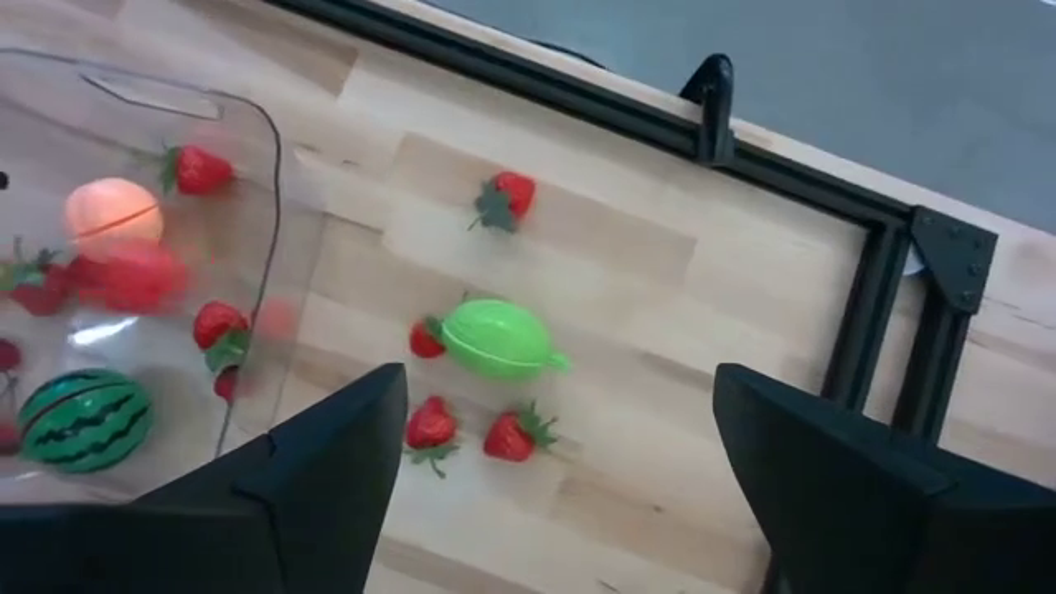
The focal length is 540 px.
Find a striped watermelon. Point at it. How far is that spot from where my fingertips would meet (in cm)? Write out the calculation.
Where the fingertips would meet: pixel (577, 388), depth ~ 10.9 cm
Striped watermelon: pixel (83, 418), depth ~ 29.9 cm
Forward = object depth - fingertip depth = 29.9 - 10.9 = 19.0 cm
Right of the fingertips ~ -25.9 cm
Down from the fingertips ~ 5.0 cm
Straight-line distance = sqrt(forward**2 + right**2 + down**2) = sqrt(19.0**2 + (-25.9)**2 + 5.0**2) = 32.5 cm
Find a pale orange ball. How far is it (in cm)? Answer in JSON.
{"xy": [111, 210], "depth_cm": 32.4}
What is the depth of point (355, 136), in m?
0.383
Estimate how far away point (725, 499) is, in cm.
36.6
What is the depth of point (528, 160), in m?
0.385
